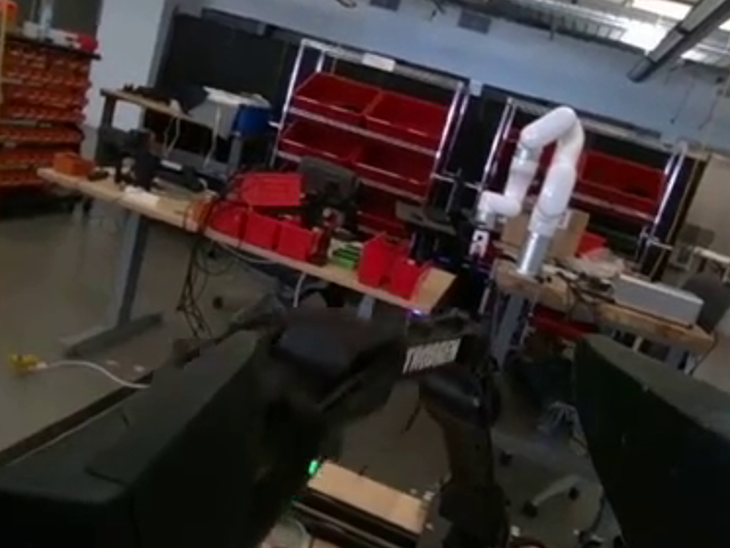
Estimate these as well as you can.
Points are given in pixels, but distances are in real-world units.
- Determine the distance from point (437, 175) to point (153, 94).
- About 2.230 m.
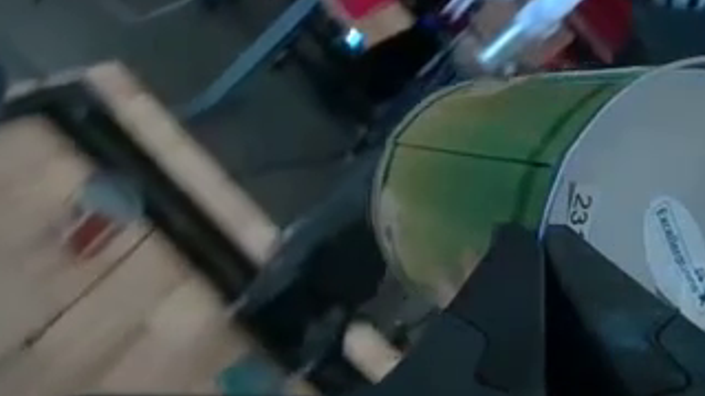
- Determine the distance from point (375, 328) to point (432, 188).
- About 0.932 m.
